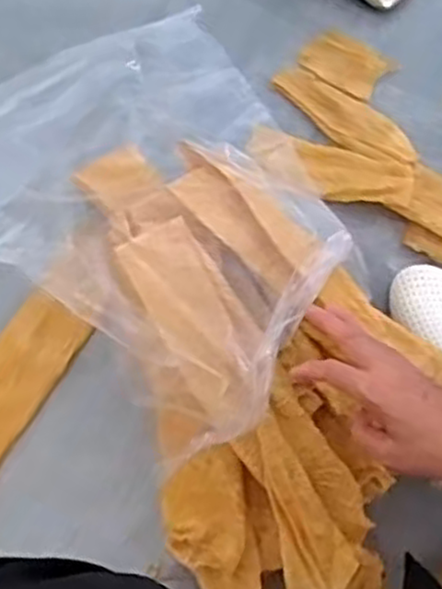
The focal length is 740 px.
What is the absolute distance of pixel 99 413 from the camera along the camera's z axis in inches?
29.71

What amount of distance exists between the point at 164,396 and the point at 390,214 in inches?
14.12

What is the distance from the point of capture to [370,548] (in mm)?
726

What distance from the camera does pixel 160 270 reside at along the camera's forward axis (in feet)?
2.249

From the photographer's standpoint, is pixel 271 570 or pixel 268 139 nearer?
pixel 271 570

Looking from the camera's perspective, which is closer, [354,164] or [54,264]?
[54,264]

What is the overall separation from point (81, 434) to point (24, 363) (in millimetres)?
91

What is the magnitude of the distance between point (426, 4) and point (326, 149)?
308 mm

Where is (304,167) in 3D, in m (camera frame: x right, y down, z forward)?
(0.100, -0.152, 0.873)

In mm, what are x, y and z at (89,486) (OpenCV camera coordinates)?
(-127, 183, 741)

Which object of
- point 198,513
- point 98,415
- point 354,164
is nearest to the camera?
point 198,513

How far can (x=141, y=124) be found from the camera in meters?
0.845

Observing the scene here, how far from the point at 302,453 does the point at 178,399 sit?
125 mm

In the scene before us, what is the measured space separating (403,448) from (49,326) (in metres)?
0.381

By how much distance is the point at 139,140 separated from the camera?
0.838m

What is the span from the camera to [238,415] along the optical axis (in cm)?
58.0

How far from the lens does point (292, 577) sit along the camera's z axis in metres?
0.639

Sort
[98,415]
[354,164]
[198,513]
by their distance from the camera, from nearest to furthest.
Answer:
[198,513]
[98,415]
[354,164]

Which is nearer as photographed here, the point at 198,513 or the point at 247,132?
the point at 198,513

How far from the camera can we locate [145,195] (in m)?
0.764

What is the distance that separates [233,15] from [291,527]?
742 mm

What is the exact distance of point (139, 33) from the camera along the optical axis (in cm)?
92.4

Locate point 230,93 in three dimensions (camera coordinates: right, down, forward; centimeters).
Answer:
(1.2, -25.5, 91.2)
